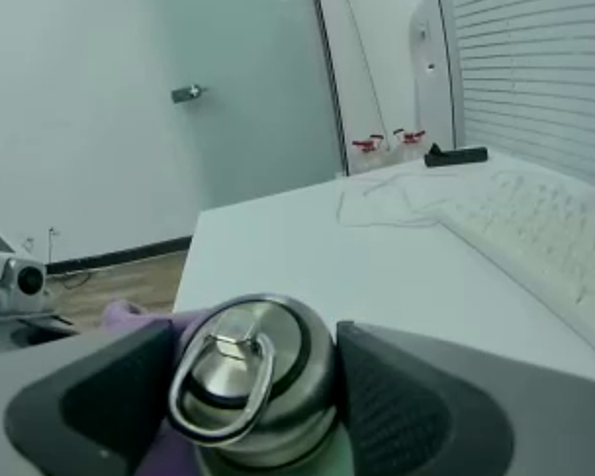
Between the spot at (386, 118) and the drink container at (251, 386), the distance is 2062mm.
Ranking the spot at (343, 8) and the drink container at (251, 386) by depth, the farther comes out as the spot at (343, 8).
Comparing the spot at (386, 118) and the spot at (235, 412), the smaller distance from the camera belongs to the spot at (235, 412).
Depth comparison of the spot at (102, 93) and the spot at (419, 241): the farther is the spot at (102, 93).
The distance of the spot at (419, 241) from the spot at (468, 189) is about 167mm.
